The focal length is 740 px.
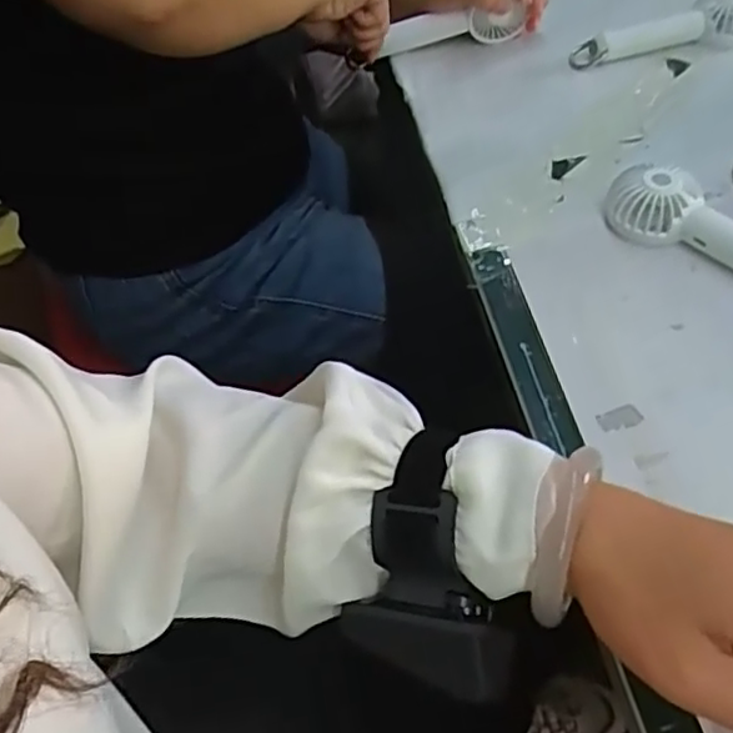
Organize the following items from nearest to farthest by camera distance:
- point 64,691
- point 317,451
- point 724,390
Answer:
point 64,691, point 317,451, point 724,390

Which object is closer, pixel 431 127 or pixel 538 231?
pixel 538 231

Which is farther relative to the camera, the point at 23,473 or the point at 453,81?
the point at 453,81

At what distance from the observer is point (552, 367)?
16.91 inches

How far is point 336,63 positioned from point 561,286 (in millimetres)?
1322

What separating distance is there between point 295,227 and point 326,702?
45.0 cm

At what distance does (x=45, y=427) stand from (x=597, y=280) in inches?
13.22

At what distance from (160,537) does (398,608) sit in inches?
4.09

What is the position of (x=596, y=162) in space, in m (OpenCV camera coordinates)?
(0.168, -0.149, 0.535)

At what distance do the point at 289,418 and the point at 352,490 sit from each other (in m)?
0.047

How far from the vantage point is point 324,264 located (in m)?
0.702

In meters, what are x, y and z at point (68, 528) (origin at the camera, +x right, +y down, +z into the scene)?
(-0.118, 0.063, 0.295)

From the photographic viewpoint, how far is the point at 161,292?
2.212 ft

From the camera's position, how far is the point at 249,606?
38.3cm

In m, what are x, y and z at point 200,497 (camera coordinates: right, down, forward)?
(-0.069, 0.054, 0.310)

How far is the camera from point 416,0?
624 millimetres

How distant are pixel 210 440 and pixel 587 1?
0.592 metres

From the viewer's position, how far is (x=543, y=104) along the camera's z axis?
1.924 feet

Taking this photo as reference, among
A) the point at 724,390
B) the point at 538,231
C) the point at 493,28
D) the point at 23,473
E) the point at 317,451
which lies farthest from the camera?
the point at 493,28

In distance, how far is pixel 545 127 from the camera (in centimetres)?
56.5

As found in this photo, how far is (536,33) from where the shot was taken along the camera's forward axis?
65.1 centimetres

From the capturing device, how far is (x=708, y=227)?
1.497ft

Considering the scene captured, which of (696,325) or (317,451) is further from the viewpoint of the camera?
(696,325)
